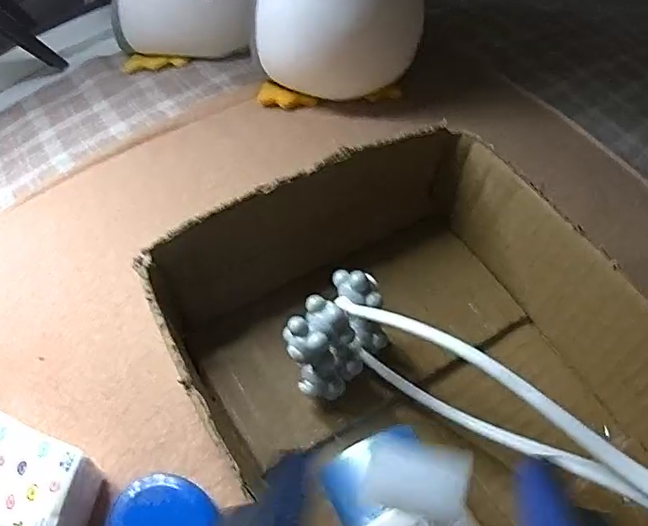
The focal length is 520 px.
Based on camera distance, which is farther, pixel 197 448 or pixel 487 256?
pixel 487 256

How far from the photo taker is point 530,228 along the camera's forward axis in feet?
0.77

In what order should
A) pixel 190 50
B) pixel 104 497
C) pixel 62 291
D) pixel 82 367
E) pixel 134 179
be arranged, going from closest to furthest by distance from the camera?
pixel 104 497
pixel 82 367
pixel 62 291
pixel 134 179
pixel 190 50

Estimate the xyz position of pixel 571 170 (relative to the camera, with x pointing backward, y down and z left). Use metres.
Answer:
(-0.334, -0.069, -0.171)

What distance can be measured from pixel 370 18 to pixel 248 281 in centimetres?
18.1

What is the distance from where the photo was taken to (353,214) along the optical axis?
0.843 ft

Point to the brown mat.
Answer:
[77,291]

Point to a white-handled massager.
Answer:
(499, 400)

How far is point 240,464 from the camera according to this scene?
16.1 centimetres

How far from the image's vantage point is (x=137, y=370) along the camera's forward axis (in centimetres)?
23.7

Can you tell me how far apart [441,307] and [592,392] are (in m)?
0.09

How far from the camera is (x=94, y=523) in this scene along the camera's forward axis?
191mm

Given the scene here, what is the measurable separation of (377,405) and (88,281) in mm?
170

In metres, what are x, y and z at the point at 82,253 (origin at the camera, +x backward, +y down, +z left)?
(-0.280, -0.009, 0.141)

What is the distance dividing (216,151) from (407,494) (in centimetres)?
25.1

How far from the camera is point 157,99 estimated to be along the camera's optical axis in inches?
14.78

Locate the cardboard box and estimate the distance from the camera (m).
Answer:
(591, 274), 0.211 m

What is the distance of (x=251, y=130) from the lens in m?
0.34

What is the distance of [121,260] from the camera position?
0.28m

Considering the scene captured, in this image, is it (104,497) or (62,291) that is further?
(62,291)
